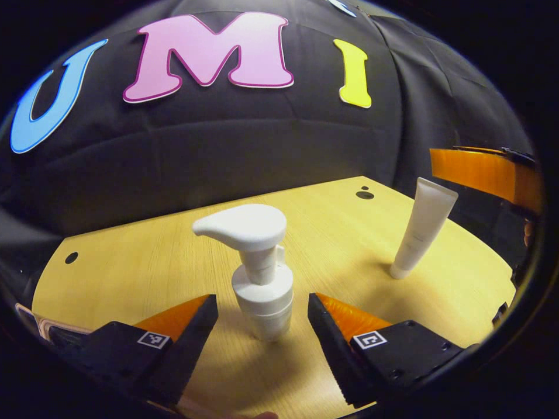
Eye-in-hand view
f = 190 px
farther one between the black cloth wall @ [217, 156] and the white pump bottle @ [261, 273] = black cloth wall
estimated depth of the white tube @ [421, 232] (metres) = 0.200
the wooden table @ [152, 262] ↔ the black cloth wall @ [217, 156] distance (metres) = 0.293
the surface at [150, 249] observed depth (metres) = 0.323
foreground pick, the surface at [246, 181] vs the wooden table @ [152, 262] = wooden table @ [152, 262]
farther from camera (the surface at [346, 284] vs the surface at [314, 199]) = surface at [314, 199]
the surface at [235, 113] minus the surface at [174, 331] depth (metres) = 0.281
the surface at [392, 225] observed depth (metres) = 0.391
